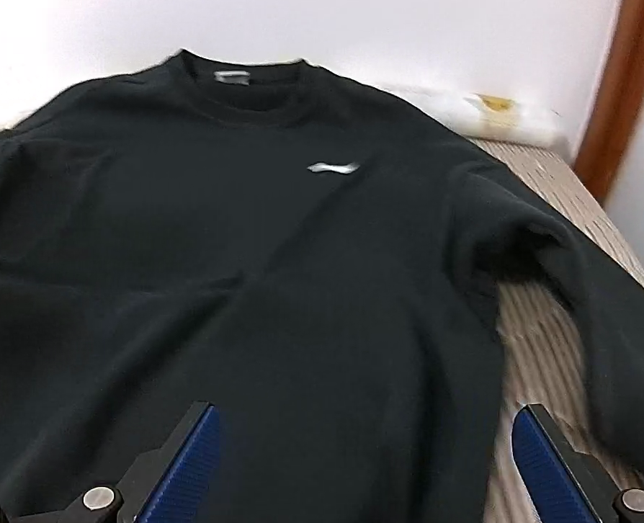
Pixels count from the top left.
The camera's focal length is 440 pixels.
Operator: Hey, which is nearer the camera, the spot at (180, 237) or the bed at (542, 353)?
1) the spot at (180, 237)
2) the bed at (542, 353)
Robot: 2
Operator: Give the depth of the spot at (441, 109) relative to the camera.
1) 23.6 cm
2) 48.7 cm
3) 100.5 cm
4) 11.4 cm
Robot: 2
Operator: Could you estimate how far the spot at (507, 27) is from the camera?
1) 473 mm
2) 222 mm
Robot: 1
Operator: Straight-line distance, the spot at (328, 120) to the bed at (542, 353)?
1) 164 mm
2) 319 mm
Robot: 2
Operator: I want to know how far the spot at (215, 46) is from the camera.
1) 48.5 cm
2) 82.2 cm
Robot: 1
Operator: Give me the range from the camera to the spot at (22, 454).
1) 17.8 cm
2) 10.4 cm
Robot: 1
